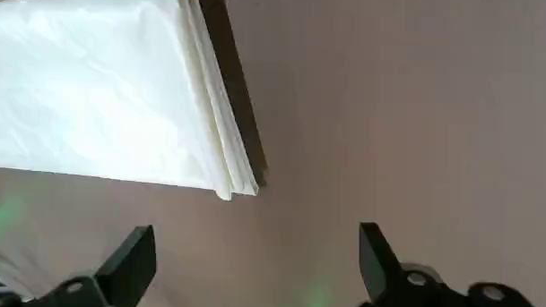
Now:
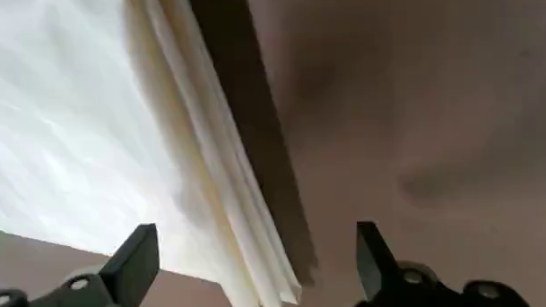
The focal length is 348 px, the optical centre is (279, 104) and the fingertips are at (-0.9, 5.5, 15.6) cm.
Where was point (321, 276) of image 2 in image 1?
[270, 180]
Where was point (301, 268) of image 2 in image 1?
[257, 172]
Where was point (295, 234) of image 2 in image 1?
[253, 149]
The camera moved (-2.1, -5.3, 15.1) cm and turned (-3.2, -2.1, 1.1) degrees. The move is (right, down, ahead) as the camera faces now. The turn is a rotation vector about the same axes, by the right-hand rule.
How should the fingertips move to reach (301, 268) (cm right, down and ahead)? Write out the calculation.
In image 1: (257, 172)
Lens distortion: small
Without the rotation = (257, 172) rotated by (3.2, 2.1, -1.1) degrees = (271, 152)
Disparity in y = 152 - 268 = -116 px
Pixels from centre = 152 - 104 = 48 px
Depth = (focal length · move down - pixels from centre · move ahead) / disparity = (348 · (-5.3) - 48 · 15.1) / (-116) = (-1844.4 - 724.8) / (-116) = -2569.2 / (-116) = 22.1 cm
Right of the camera = (x - centre x) · depth / focal length = (301 - 279) · 22.1 / 348 = 1.4 cm
Down from the camera = (y - centre y) · depth / focal length = (268 - 104) · 22.1 / 348 = 10.4 cm
From the fingertips = (right, down, depth) - fingertips = (1.4, 10.4, 22.1) - (-0.9, 5.5, 15.6) = (2.3, 4.9, 6.5) cm
Between the fingers? no
